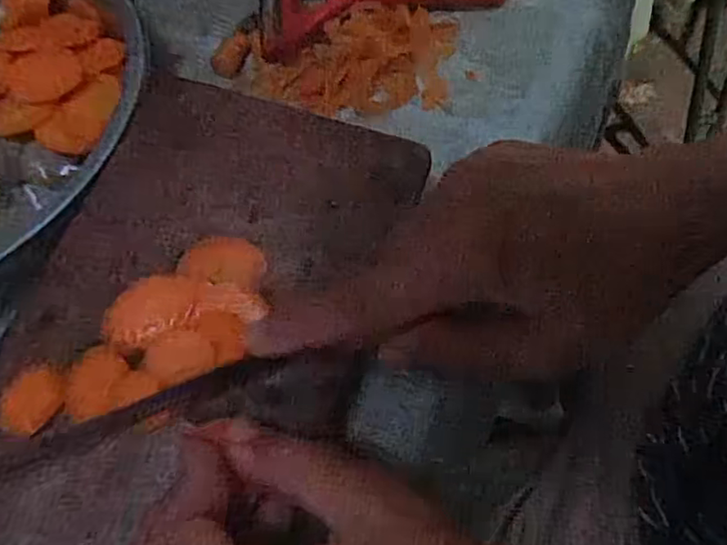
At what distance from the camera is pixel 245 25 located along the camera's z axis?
35.4 cm

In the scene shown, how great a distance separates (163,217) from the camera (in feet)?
0.883

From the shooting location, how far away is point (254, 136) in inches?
10.78

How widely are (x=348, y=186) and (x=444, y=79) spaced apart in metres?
0.103

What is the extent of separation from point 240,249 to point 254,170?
1.51 inches

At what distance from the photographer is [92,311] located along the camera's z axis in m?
0.260

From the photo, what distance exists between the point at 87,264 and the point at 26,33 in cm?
16.0

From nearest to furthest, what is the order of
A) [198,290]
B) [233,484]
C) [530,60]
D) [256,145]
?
1. [233,484]
2. [198,290]
3. [256,145]
4. [530,60]

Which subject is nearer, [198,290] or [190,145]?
[198,290]

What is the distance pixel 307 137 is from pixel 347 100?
0.064 metres

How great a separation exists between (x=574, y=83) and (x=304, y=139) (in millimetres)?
156

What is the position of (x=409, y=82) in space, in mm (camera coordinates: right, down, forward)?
(27, -106, 319)

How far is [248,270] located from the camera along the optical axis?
250mm

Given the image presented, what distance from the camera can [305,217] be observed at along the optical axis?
10.11 inches

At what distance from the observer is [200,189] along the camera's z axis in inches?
10.68

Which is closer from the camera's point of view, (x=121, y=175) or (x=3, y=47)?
(x=121, y=175)

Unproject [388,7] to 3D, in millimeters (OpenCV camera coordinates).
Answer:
(15, -151, 326)

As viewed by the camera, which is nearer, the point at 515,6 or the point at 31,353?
the point at 31,353

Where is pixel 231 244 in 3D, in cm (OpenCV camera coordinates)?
(-5.2, -1.3, 25.6)

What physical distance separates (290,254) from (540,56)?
0.613 feet

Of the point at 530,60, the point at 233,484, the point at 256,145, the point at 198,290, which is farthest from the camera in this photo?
the point at 530,60

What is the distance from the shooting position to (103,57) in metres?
0.332

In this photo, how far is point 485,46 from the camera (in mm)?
325
